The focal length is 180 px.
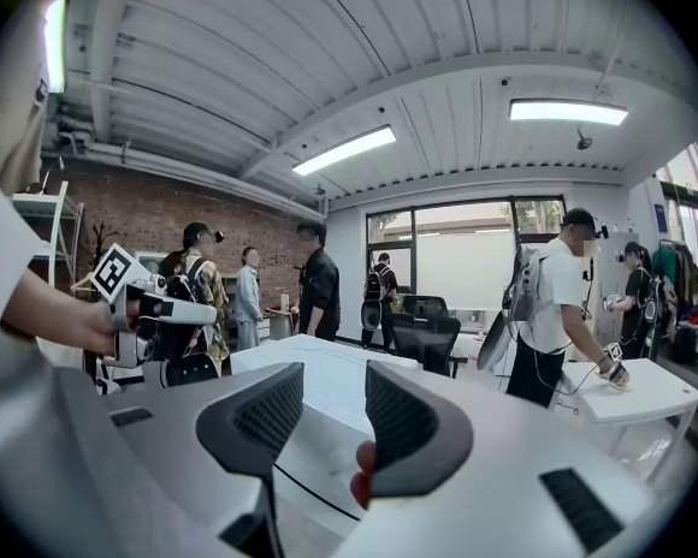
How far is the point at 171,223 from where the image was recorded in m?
1.690

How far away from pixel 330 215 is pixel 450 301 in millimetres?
2971

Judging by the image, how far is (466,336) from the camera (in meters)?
2.588

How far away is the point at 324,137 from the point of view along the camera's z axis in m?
1.830

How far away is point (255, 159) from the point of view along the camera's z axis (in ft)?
6.510

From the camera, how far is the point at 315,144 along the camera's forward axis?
1951mm

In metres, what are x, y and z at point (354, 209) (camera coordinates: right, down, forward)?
(0.119, -1.423, 3.589)

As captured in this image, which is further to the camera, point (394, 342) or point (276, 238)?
point (276, 238)

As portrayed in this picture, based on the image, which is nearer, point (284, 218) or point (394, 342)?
point (394, 342)

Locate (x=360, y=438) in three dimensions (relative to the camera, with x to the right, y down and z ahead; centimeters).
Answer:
(2.1, 25.2, 23.5)

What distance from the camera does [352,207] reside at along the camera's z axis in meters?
3.620

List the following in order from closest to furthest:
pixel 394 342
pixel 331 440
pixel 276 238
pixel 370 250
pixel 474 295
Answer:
pixel 331 440 → pixel 394 342 → pixel 474 295 → pixel 276 238 → pixel 370 250

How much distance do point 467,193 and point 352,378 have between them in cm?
325.2

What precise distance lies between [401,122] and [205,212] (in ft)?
9.122

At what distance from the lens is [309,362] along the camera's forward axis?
453 millimetres

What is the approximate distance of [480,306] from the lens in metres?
2.666

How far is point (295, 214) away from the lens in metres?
3.444

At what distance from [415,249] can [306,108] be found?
270.1cm

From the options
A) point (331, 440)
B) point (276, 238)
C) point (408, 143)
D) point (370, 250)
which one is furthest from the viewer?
point (370, 250)

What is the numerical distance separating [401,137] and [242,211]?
8.417ft

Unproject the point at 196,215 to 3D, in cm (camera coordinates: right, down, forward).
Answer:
(-211.2, -87.6, 197.4)

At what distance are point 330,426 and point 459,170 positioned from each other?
3.328m
